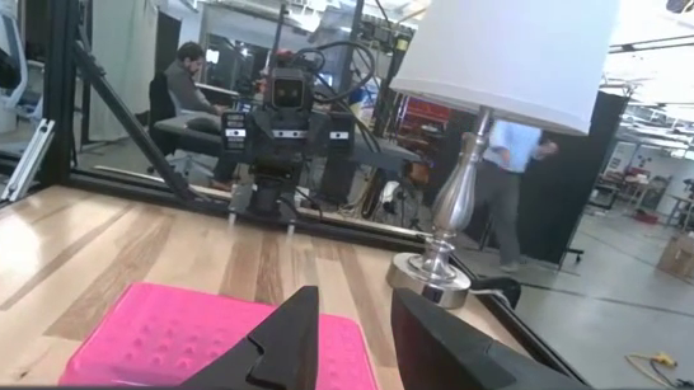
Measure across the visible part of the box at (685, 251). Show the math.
Real size ~ 46.6 cm
Opposite edges: (674, 274), (692, 238)
Apparent size = sqrt((692 - 674)**2 + (274 - 238)**2) = 40 px
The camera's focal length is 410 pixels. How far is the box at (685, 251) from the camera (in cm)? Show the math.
Depth = focal length * real size / apparent size = 410 * 46.6 / 40 = 477.6 cm
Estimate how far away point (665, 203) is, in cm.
481.1
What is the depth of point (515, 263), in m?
4.075
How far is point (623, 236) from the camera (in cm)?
508.2
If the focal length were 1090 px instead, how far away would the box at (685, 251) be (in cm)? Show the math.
Depth = focal length * real size / apparent size = 1090 * 46.6 / 40 = 1269.8 cm
